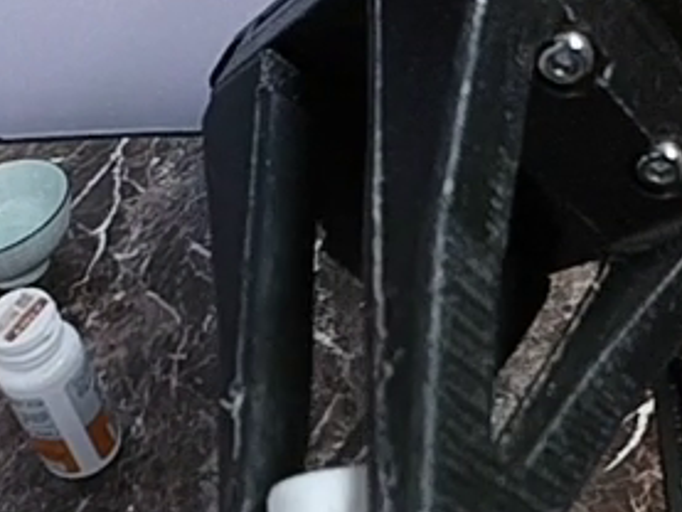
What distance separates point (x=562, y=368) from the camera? Point (x=562, y=368) sits about 3.9 in away.
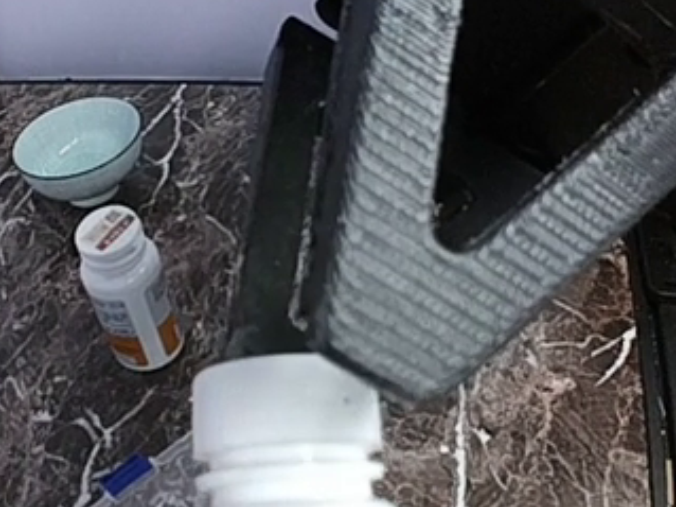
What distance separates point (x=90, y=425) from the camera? Point (x=90, y=425) sits about 17.1 in away.
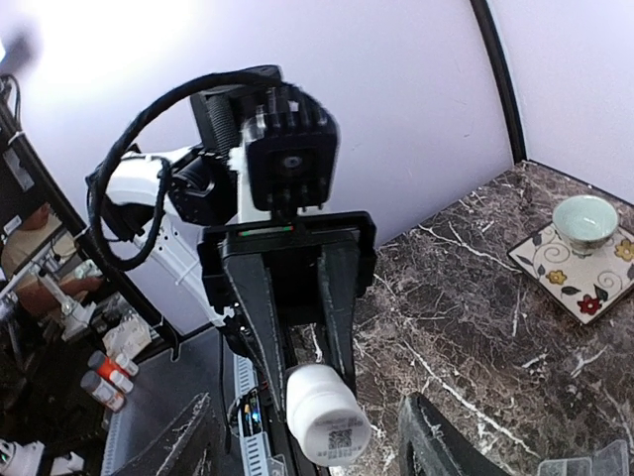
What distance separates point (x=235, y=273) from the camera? Point (x=235, y=273) sits about 6.3 in away.
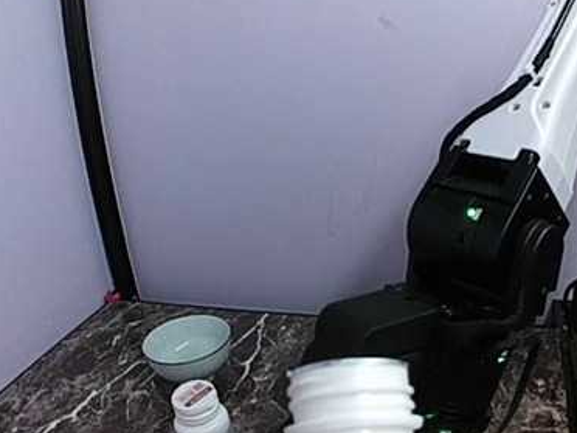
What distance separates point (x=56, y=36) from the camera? Point (x=56, y=36) sits about 31.3 in away.
